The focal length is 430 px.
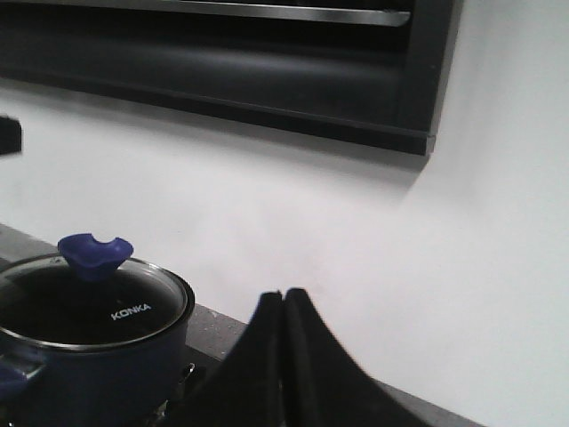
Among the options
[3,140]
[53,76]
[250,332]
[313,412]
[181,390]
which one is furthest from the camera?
[53,76]

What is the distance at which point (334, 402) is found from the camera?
0.208 ft

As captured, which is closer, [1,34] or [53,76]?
[53,76]

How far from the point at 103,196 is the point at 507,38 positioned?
64.8 centimetres

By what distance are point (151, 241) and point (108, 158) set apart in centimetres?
16.0

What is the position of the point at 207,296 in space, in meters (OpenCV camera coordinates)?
(-0.128, 0.147, 0.695)

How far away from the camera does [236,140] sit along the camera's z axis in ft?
2.03

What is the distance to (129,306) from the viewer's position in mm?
380

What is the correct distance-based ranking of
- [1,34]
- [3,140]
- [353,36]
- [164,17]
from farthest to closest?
[1,34] → [164,17] → [353,36] → [3,140]

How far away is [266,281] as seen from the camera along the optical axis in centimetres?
63.9

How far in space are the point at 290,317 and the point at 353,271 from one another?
1.600 ft

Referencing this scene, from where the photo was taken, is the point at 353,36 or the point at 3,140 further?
the point at 353,36

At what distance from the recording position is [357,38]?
1.627 ft

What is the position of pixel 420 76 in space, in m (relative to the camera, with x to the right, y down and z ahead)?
(0.129, -0.123, 0.423)

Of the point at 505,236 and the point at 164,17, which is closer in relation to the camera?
the point at 505,236

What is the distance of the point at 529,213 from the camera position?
0.47 meters

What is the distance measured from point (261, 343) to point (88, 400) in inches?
12.79

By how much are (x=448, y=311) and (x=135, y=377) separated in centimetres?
35.7

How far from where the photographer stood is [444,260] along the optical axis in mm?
514

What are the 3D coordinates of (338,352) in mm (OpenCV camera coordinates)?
(9, 26, 78)

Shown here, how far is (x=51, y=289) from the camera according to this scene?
384 mm

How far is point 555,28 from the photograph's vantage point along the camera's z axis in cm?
42.5

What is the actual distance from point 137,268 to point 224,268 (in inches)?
8.82
